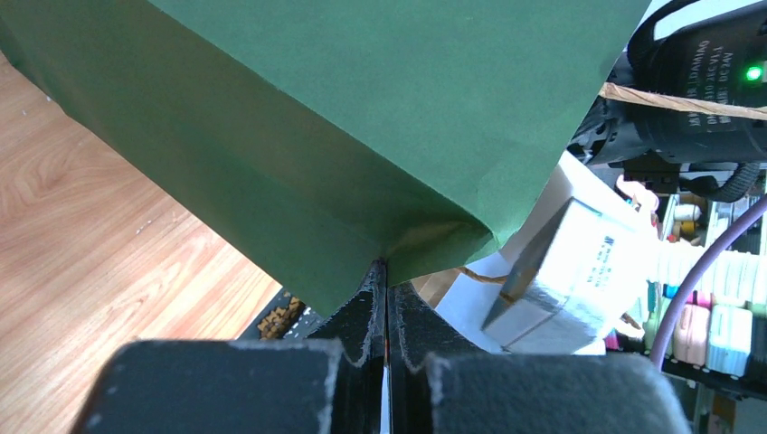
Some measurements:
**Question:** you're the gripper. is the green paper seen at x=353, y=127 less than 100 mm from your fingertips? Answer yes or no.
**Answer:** yes

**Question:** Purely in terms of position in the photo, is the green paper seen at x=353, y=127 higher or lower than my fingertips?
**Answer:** higher

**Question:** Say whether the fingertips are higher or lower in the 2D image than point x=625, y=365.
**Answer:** higher

